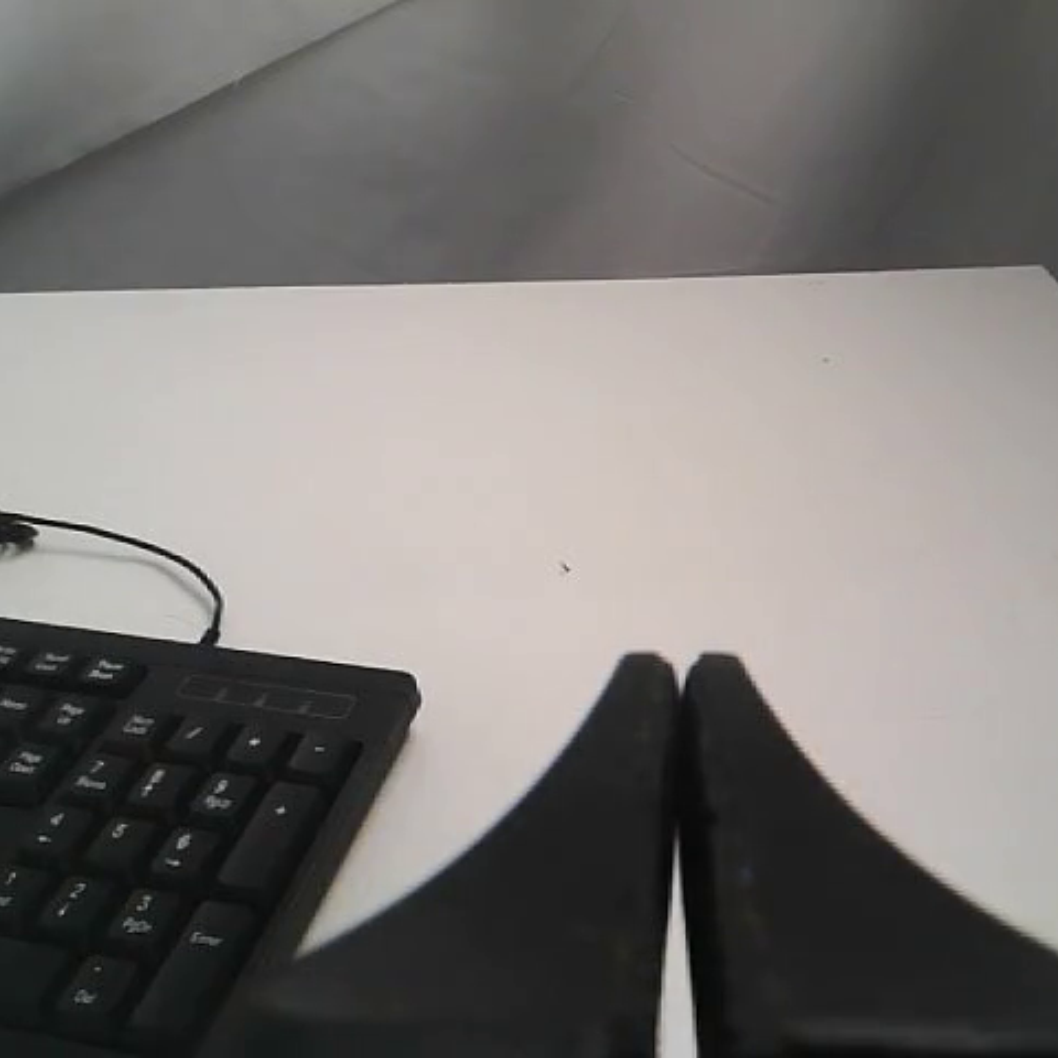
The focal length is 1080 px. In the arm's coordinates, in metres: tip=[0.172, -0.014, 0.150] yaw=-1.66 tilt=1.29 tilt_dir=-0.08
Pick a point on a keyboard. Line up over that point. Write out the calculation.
Keyboard: at (170, 794)
Spot straight below the gripper: below the picture
Error right in the picture ≈ -0.145 m
Error up in the picture ≈ 0.127 m
Picture right, in the arm's axes = (cos(yaw), sin(yaw)) = (cos(-1.66), sin(-1.66)) = (-0.089, -0.996)
Picture up, in the arm's axes = (-sin(yaw), cos(yaw)) = (0.996, -0.089)
Move = error right × picture right + error up × picture up = -0.145 × (-0.089, -0.996) + 0.127 × (0.996, -0.089) = (0.139, 0.133) m
Target = tip + move = (0.172, -0.014) + (0.139, 0.133) = (0.311, 0.119) m
Length of the move = √(0.139² + 0.133²) = 0.192 m
Lined up before moving (within 0.02 m)? 0.192 ≥ 0.02, so no
